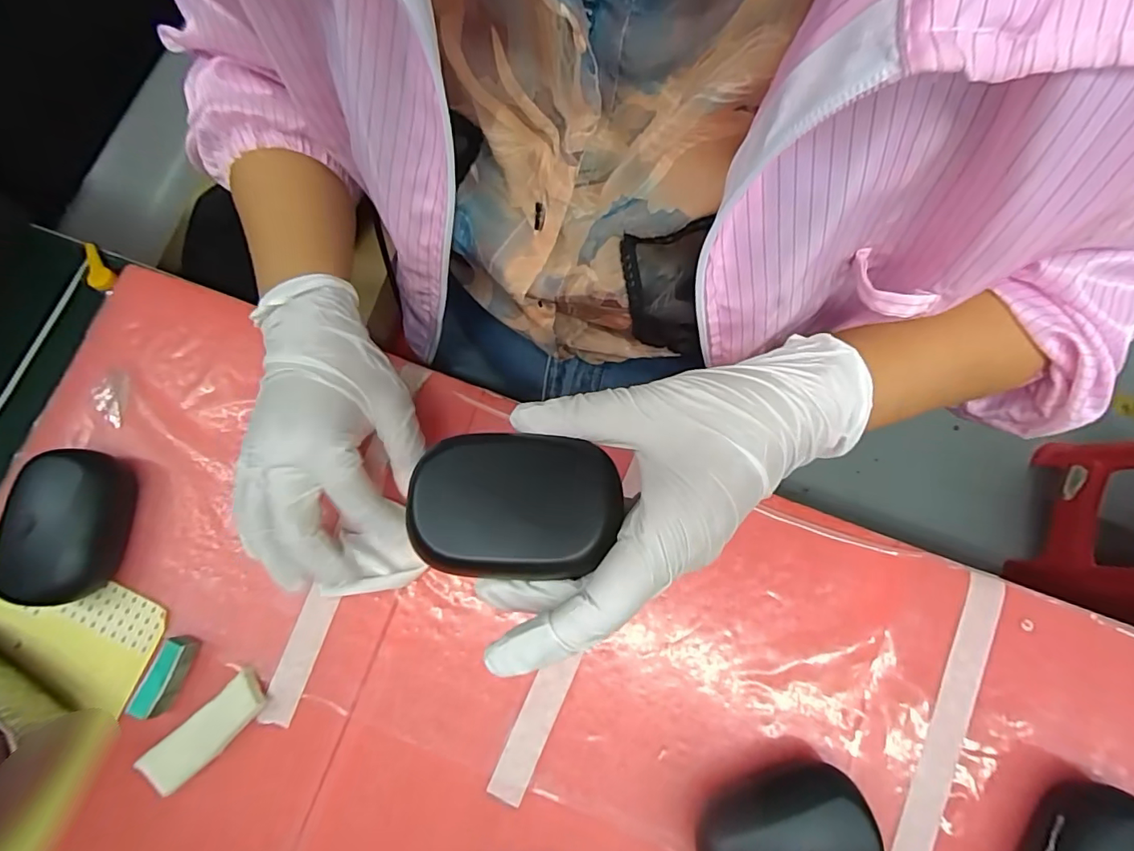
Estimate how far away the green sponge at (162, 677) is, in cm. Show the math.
Opposite edges: (188, 635), (141, 719)
Physical size: about 5.3 cm
Size in pixels = sqrt((188 - 141)^2 + (719 - 635)^2) = 96 px
Focal length: about 490 px
Distance = focal length * physical size / size in pixels = 490 * 5.3 / 96 = 27.1 cm
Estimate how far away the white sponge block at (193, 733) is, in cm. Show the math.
Opposite edges: (149, 783), (260, 683)
Physical size: about 8.2 cm
Size in pixels = sqrt((260 - 149)^2 + (783 - 683)^2) = 149 px
Distance = focal length * physical size / size in pixels = 490 * 8.2 / 149 = 27.0 cm
